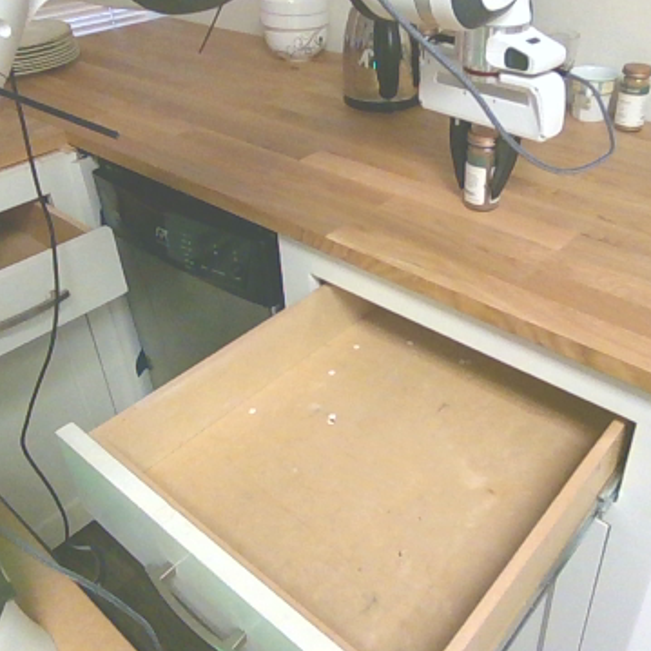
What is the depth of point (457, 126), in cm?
90.6
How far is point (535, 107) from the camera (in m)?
0.802
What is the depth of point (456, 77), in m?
0.873
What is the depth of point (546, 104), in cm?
79.0
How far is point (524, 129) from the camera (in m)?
0.825
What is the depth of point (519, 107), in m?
0.820
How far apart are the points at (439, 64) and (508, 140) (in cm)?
13.0
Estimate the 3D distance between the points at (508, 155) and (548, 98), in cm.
9.6
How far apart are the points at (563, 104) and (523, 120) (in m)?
0.048
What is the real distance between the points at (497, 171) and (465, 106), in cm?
9.0
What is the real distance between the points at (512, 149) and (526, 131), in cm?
4.4
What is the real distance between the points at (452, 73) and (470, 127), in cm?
7.7
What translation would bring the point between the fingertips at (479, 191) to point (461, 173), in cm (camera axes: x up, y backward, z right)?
2.4, -0.3, -2.4
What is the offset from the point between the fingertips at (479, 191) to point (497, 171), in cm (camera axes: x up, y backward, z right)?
2.0, 4.7, 1.6
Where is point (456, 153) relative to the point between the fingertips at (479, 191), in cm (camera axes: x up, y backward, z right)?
4.9, 0.9, -3.2
